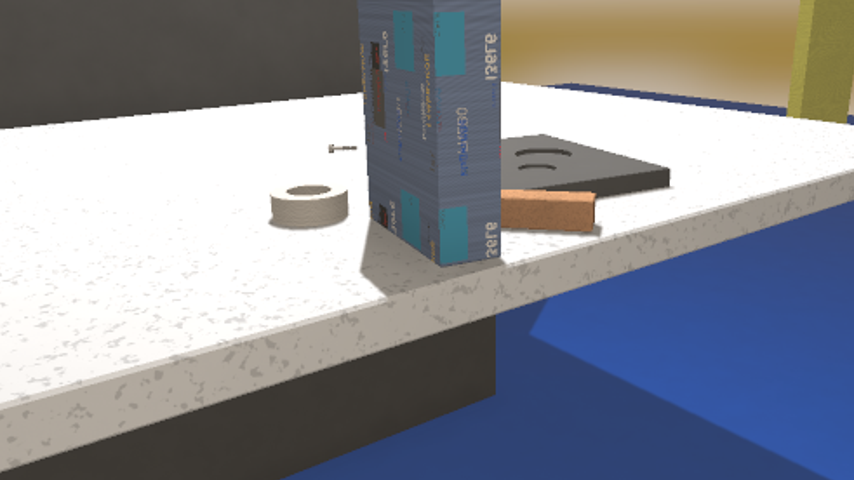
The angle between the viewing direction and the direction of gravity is 73 deg.
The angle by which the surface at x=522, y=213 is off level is 90 deg.
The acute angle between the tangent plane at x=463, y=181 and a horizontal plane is 90 deg.
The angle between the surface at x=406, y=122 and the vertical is 0 deg.
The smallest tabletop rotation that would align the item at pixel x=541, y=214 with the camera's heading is 74 deg.
